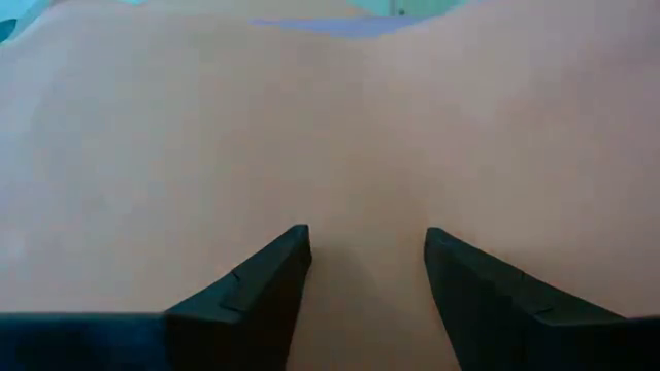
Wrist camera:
> i need the depth for the spot at pixel (209, 120)
Report lengths in m.
0.139
> How far off is the spot at pixel (157, 265) from whoever took this picture? Report lengths in m.
0.117
> How far into the scene is the spot at pixel (90, 218), counting from the camera? Report lengths in m.
0.124
> how far between the spot at pixel (248, 218) and the spot at pixel (157, 265)
Report lengths in m.
0.035
